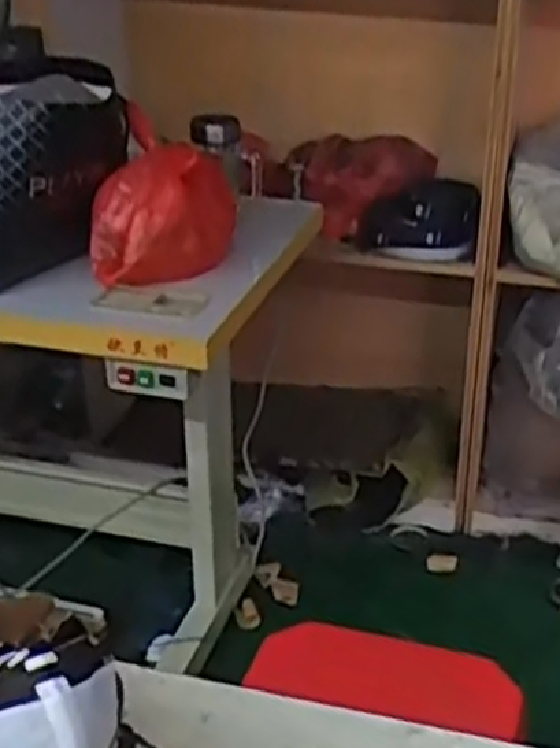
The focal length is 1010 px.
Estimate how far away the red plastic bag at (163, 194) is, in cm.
133.5
